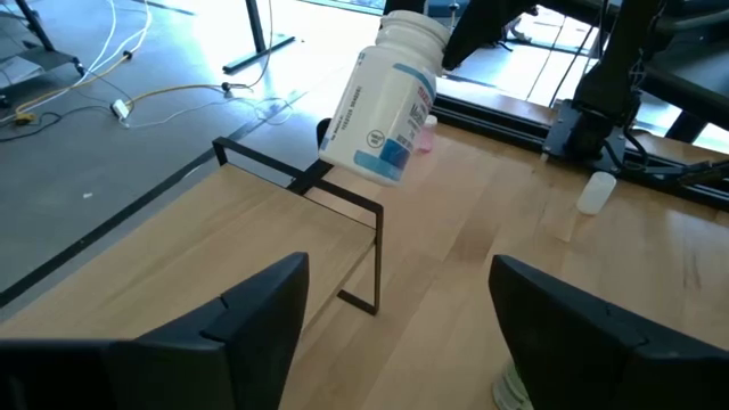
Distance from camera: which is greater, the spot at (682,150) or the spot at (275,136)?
The spot at (275,136).
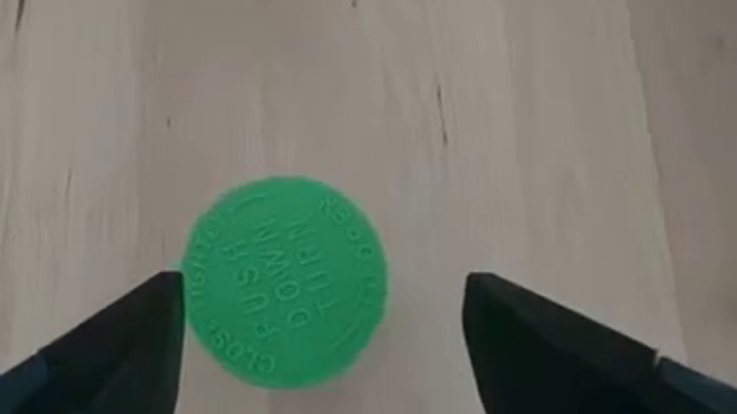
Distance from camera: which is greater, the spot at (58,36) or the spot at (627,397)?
The spot at (58,36).
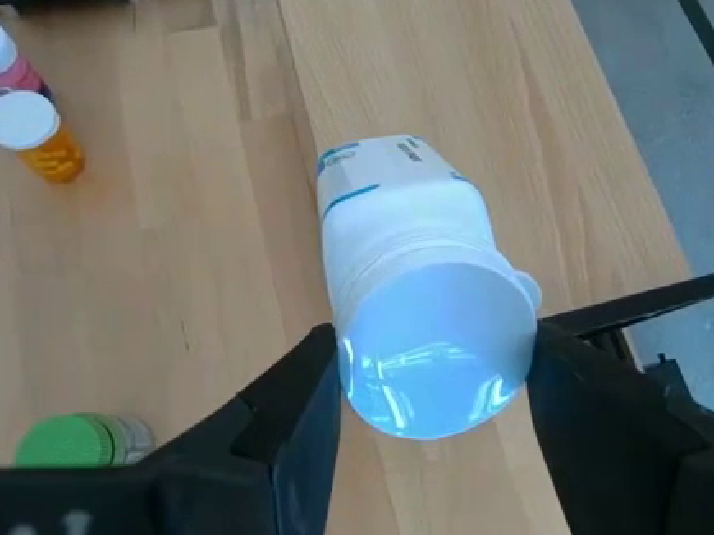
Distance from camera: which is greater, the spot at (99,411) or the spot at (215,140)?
The spot at (215,140).
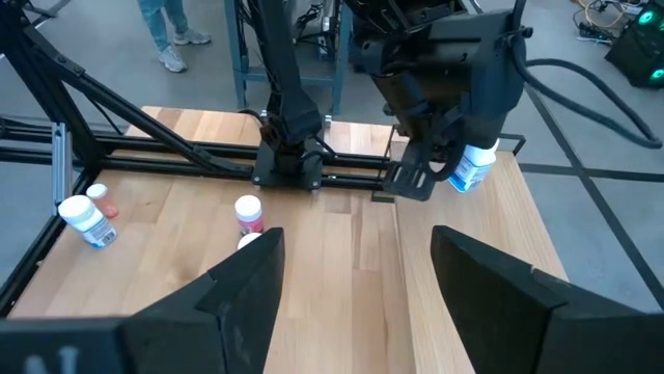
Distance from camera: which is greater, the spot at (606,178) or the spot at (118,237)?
The spot at (606,178).
